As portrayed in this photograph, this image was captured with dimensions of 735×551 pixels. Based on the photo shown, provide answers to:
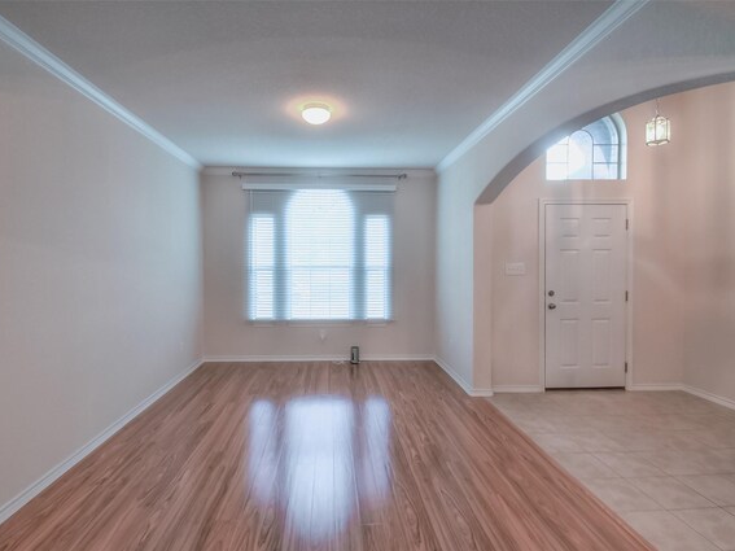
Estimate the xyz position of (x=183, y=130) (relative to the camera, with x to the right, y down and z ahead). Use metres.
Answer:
(-1.83, -1.44, 3.40)

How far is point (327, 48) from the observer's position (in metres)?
2.12

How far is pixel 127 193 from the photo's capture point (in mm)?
3024

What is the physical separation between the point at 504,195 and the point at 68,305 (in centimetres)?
402

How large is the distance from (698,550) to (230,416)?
3.14 m

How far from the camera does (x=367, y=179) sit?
197 inches

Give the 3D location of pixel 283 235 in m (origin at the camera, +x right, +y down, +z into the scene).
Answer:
(-1.19, -0.56, 4.87)

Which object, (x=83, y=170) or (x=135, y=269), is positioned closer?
(x=83, y=170)

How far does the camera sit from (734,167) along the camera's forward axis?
3514 mm

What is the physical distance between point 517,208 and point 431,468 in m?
2.82

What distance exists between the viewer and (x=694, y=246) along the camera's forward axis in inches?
151

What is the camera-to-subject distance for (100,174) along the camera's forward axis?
8.68 feet

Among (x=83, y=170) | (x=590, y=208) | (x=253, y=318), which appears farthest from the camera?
(x=253, y=318)

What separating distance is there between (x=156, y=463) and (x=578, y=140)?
4.98m

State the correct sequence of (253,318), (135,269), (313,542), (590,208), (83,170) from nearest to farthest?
(313,542) → (83,170) → (135,269) → (590,208) → (253,318)

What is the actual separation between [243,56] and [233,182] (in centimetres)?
289

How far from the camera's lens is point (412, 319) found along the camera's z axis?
510 cm

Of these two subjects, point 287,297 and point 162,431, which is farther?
point 287,297

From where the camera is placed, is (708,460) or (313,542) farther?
(708,460)

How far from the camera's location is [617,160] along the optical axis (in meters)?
4.01

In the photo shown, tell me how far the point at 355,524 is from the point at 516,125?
3012mm

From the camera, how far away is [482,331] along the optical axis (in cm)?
373

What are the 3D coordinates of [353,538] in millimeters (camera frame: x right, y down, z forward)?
(-75, 1311, 1748)
